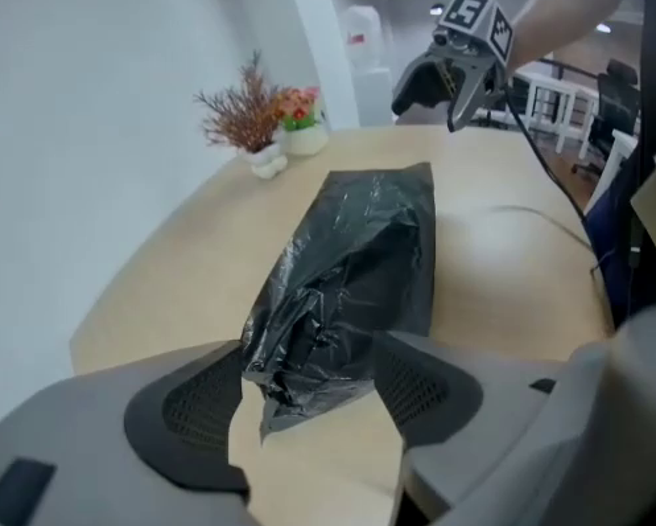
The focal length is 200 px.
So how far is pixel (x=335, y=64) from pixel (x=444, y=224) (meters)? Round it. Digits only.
1.17
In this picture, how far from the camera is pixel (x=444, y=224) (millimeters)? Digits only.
282
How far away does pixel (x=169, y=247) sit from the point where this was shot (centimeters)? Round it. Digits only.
42
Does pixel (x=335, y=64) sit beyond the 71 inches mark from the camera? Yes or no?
no
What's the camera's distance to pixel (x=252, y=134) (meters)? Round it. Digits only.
0.38
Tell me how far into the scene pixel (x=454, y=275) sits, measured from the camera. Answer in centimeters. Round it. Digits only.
23
